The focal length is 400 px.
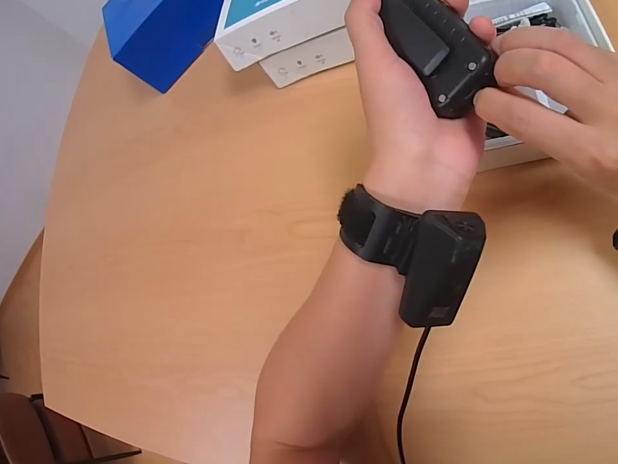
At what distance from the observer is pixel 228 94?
53.1cm

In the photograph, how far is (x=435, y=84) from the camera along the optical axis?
213 millimetres

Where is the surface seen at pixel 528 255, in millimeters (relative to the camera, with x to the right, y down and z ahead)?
(184, 21, 301)

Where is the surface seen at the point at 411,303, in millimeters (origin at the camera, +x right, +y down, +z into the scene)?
(56, 40, 213)

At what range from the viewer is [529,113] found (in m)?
0.167

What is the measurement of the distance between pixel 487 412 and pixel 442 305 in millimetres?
167

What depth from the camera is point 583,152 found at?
0.158 metres

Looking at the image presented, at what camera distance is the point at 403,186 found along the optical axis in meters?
0.218

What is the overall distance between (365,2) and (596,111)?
150mm

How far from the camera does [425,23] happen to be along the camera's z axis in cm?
21.1

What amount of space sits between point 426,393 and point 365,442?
0.078m

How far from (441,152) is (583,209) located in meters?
0.175

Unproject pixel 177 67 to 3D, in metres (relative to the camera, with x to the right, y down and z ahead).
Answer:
(-0.226, -0.256, 0.584)

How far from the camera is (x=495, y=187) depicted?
33.3 centimetres

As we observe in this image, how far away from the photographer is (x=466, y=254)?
18.2cm

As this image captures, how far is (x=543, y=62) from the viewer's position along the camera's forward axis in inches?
5.87
